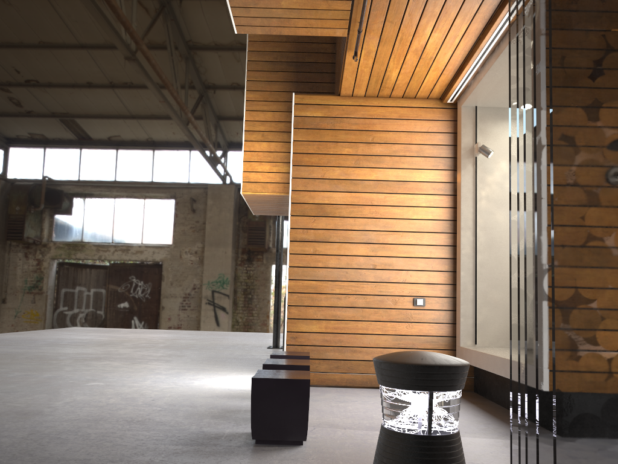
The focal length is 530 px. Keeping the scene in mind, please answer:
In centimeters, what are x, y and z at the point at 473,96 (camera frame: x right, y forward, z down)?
(162, 525, -159)

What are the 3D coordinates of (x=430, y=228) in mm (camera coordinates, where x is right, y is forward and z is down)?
(1264, 5584, -320)

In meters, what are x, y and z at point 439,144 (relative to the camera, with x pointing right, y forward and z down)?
(1.38, 5.67, -1.21)

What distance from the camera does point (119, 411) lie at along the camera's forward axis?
3971mm

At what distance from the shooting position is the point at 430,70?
5.05 m

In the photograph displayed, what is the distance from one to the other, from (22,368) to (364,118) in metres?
4.84

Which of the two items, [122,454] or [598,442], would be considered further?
[122,454]

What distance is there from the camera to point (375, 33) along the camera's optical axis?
439 cm

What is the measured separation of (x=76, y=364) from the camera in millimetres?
6814

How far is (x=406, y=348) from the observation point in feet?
18.0

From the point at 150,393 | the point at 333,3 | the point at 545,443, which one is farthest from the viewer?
the point at 150,393

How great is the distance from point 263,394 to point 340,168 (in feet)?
10.3

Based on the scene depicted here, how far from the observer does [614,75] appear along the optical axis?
42.8 inches

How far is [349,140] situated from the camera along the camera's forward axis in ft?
18.6

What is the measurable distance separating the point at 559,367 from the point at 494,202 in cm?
467

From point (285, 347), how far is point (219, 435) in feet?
7.14

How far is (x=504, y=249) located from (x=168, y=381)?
3691mm

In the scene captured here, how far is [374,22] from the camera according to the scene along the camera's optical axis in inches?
166

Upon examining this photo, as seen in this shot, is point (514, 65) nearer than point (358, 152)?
Yes

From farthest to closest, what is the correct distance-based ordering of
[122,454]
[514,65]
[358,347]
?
[358,347], [122,454], [514,65]

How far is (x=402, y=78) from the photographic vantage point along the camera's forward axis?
206 inches

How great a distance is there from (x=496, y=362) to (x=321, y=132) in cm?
293

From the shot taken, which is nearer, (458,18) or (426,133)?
(458,18)
